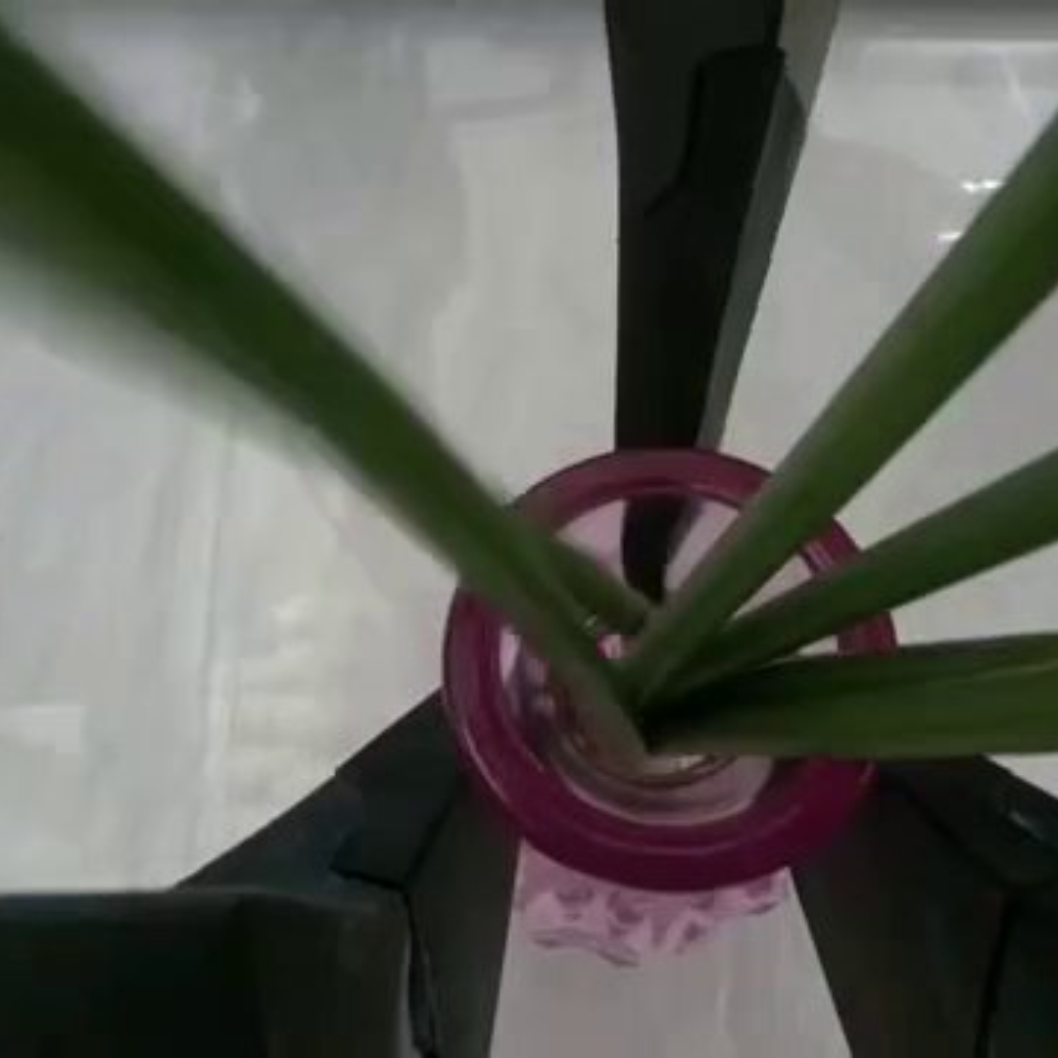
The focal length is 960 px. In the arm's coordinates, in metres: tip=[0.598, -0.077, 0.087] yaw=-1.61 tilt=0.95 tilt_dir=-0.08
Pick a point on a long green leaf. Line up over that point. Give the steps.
Long green leaf: at (789, 715)
Going straight down, the gripper lands at: (647, 704)
Error right in the picture ≈ 0.004 m
Error up in the picture ≈ -0.019 m
Picture right, in the arm's axes = (cos(yaw), sin(yaw)) = (cos(-1.61), sin(-1.61)) = (-0.039, -0.999)
Picture up, in the arm's axes = (-sin(yaw), cos(yaw)) = (0.999, -0.039)
Move = error right × picture right + error up × picture up = 0.004 × (-0.039, -0.999) + (-0.019) × (0.999, -0.039) = (-0.019, -0.003) m
New position = tip + move = (0.598, -0.077) + (-0.019, -0.003) = (0.579, -0.080) m
Distance to move = √((-0.019)² + (-0.003)²) = 0.019 m
Lined up already (within 0.02 m)? 0.019 < 0.02, so yes
